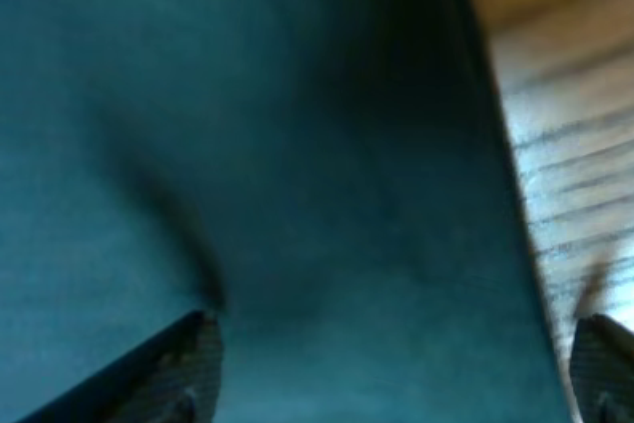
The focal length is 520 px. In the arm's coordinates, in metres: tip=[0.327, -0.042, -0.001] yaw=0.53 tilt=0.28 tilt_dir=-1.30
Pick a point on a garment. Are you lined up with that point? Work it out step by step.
Garment: pixel (178, 26)
Going straight down, the gripper lands at: (396, 321)
Offset right in the picture ~ -0.028 m
Offset up in the picture ~ 0.057 m
Picture right, in the arm's axes = (cos(yaw), sin(yaw)) = (cos(0.53), sin(0.53)) = (0.863, 0.506)
Picture up, in the arm's axes = (-sin(yaw), cos(yaw)) = (-0.506, 0.863)
Move = offset right * picture right + offset up * picture up = -0.028 * (0.863, 0.506) + 0.057 * (-0.506, 0.863) = (-0.053, 0.035) m
New position = tip + move = (0.327, -0.042) + (-0.053, 0.035) = (0.274, -0.007) m
Distance to move = sqrt((-0.053)**2 + 0.035**2) = 0.064 m
Lined up (within 0.02 m)? 0.064 >= 0.02, so no
